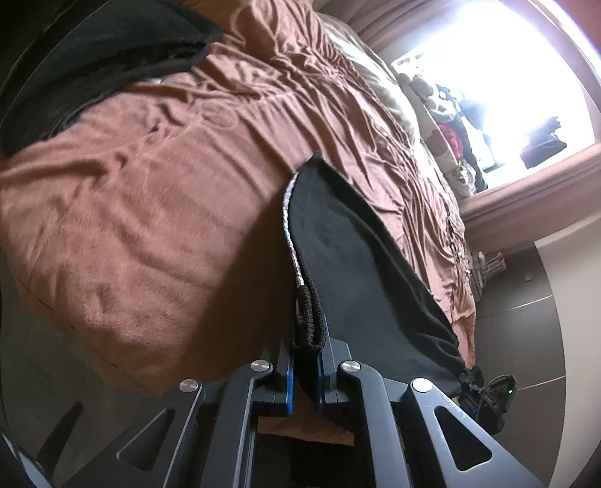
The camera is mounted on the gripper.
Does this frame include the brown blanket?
yes
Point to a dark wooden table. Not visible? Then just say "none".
none
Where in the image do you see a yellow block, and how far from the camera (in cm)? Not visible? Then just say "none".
none
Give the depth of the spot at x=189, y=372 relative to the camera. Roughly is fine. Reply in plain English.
That's 14 cm.
